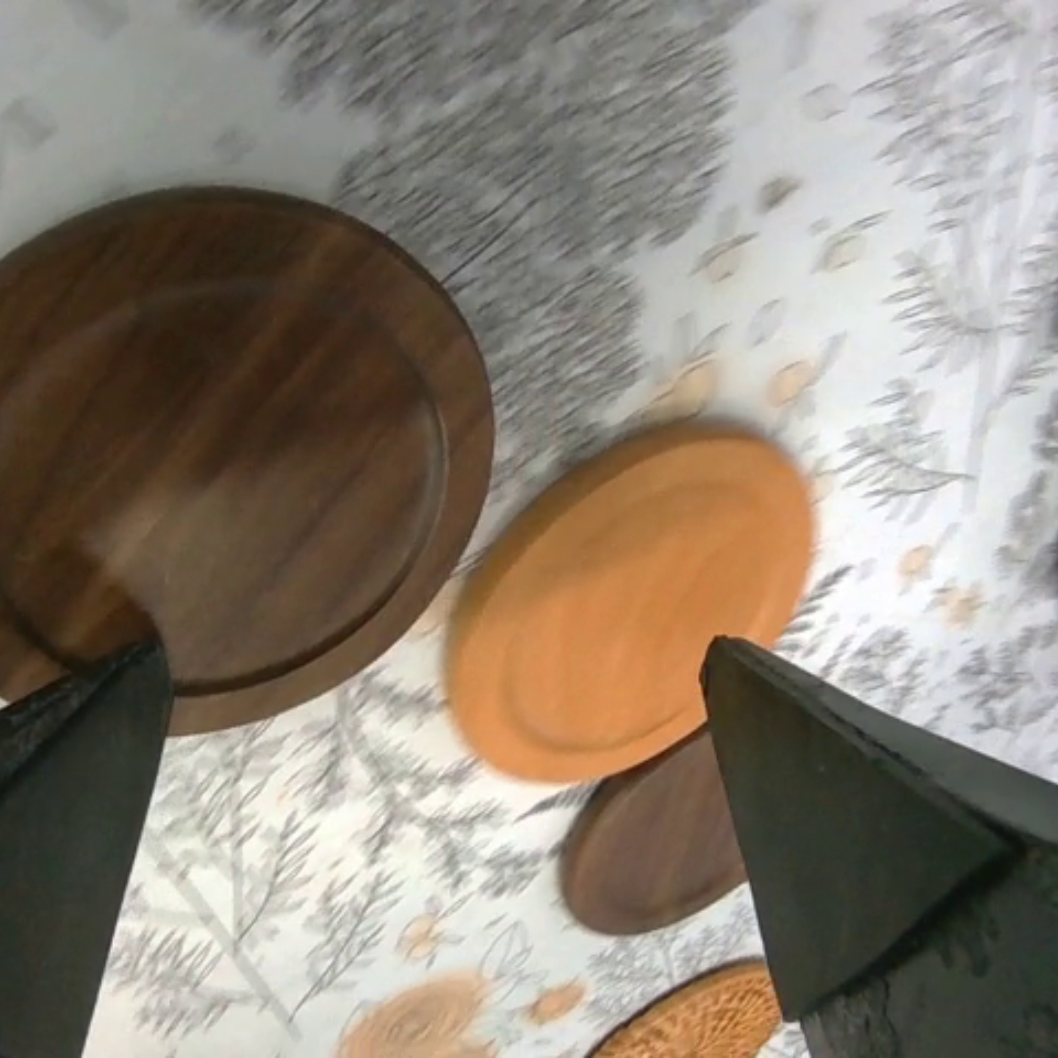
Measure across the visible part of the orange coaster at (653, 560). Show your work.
Actual size ≈ 8.8 cm
Opposite edges: (489, 760), (765, 440)
Size in pixels = √((765 - 489)² + (760 - 440)²) = 423 px
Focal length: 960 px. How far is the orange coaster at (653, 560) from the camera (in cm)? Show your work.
Distance = focal length × actual size / size in pixels = 960 × 8.8 / 423 = 20.0 cm
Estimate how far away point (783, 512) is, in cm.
20.2
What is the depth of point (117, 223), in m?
0.114
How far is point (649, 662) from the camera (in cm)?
21.0
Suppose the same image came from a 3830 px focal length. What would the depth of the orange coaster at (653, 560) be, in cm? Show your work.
Distance = focal length × actual size / size in pixels = 3830 × 8.8 / 423 = 79.7 cm
